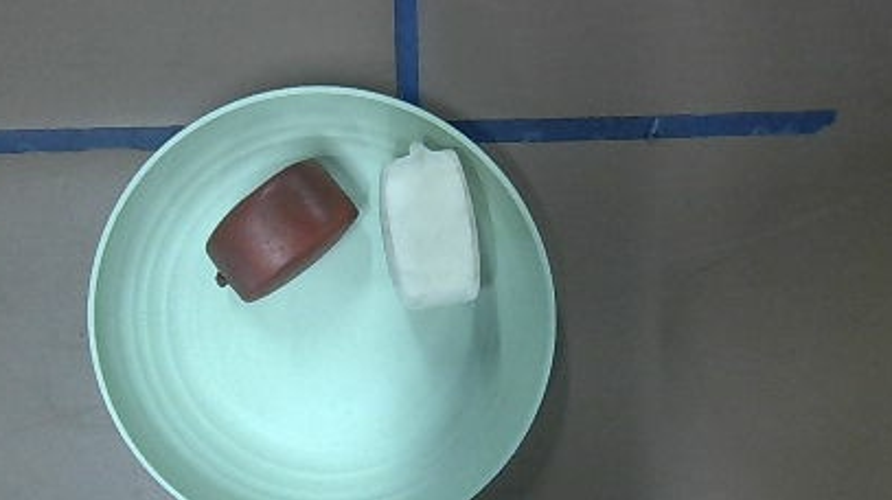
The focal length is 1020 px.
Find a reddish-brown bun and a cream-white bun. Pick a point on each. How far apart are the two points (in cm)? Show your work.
Reddish-brown bun: pixel (283, 231), depth: about 41.0 cm
Cream-white bun: pixel (430, 224), depth: about 40.6 cm
Difference across the image: about 5.9 cm
Depth difference = 41.0 - 40.6 = 0.4 cm
Straight-line distance = sqrt(difference across the image^2 + depth difference^2) = sqrt(5.9^2 + 0.4^2) = 5.9 cm
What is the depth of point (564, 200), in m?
0.449
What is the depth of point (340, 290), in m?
0.451
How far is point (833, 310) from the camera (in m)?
0.454
